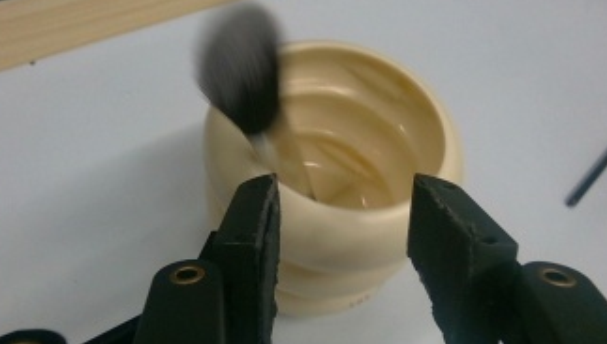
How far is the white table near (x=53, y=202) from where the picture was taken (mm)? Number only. 222
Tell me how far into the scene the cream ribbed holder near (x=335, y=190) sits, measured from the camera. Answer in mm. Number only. 239
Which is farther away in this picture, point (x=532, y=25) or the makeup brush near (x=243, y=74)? point (x=532, y=25)
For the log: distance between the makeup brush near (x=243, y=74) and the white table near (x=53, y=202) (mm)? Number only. 158
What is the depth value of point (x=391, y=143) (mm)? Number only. 202
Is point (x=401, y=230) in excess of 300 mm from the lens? No.
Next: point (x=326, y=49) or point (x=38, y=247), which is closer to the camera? point (x=326, y=49)
